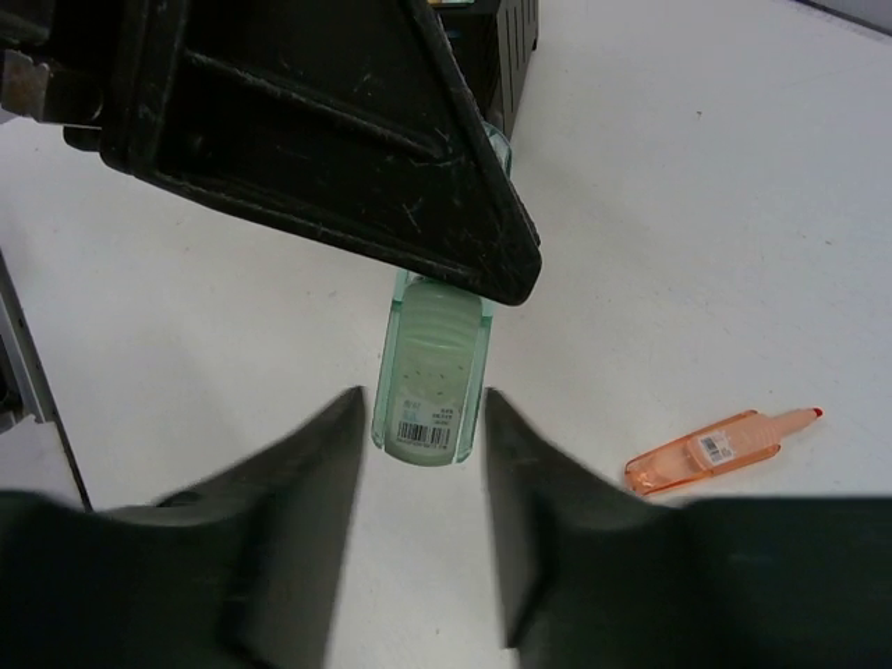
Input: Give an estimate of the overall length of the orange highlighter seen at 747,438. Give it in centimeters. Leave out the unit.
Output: 11.7
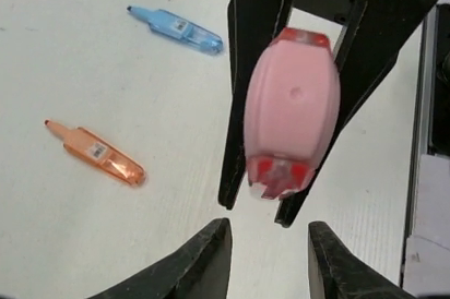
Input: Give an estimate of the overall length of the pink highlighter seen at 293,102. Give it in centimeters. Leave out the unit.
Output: 2.8
